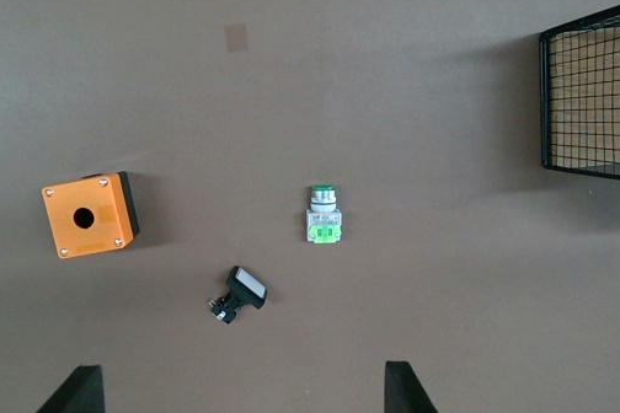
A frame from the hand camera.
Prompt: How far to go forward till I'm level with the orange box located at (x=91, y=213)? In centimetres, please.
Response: Roughly 33.6 centimetres ahead of the tips.

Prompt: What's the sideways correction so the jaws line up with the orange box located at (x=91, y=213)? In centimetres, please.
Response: Approximately 18.4 centimetres left.

